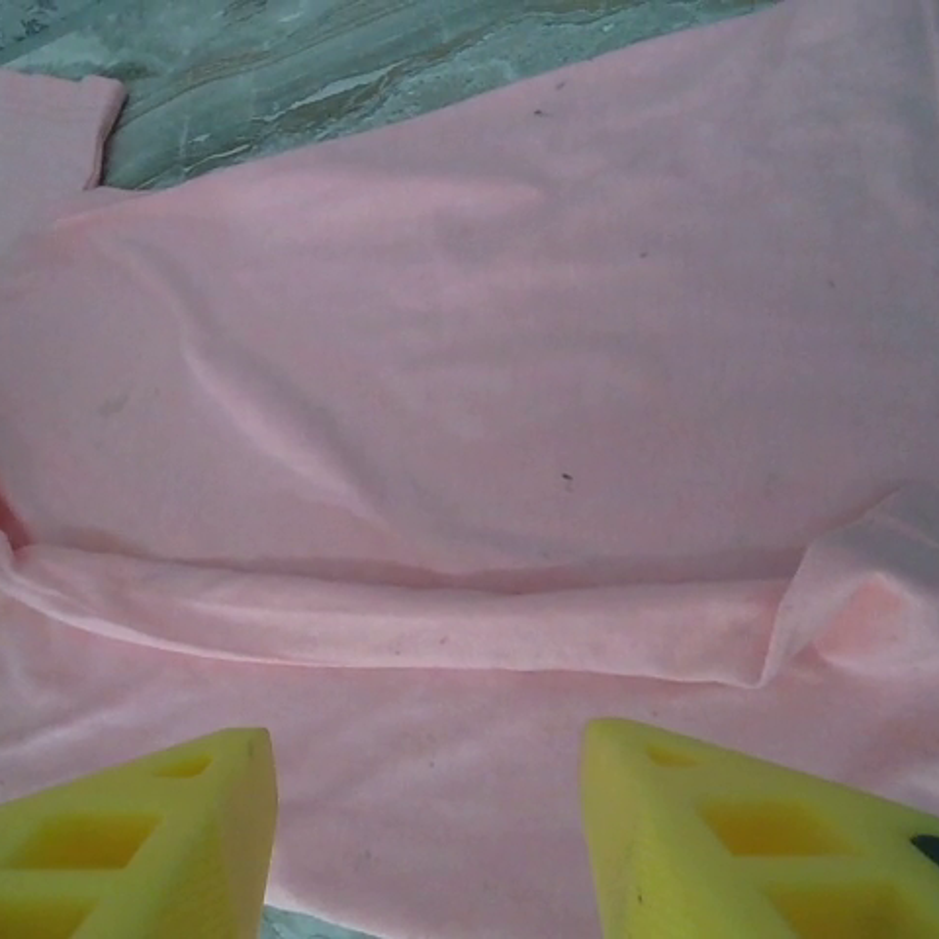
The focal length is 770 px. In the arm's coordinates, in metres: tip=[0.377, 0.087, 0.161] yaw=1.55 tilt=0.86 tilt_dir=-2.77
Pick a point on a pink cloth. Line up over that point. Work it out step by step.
Pink cloth: pixel (452, 435)
Where the gripper would land: (632, 743)
Gap right in the picture ≈ -0.050 m
Gap up in the picture ≈ 0.102 m
Picture right, in the arm's axes = (cos(yaw), sin(yaw)) = (cos(1.55), sin(1.55)) = (0.021, 1.000)
Picture up, in the arm's axes = (-sin(yaw), cos(yaw)) = (-1.000, 0.021)
Move = gap right * picture right + gap up * picture up = -0.050 * (0.021, 1.000) + 0.102 * (-1.000, 0.021) = (-0.103, -0.048) m
Target = tip + move = (0.377, 0.087) + (-0.103, -0.048) = (0.274, 0.039) m
Length of the move = sqrt((-0.103)^2 + (-0.048)^2) = 0.114 m
Lined up before the move (within 0.02 m)? 0.114 >= 0.02, so no
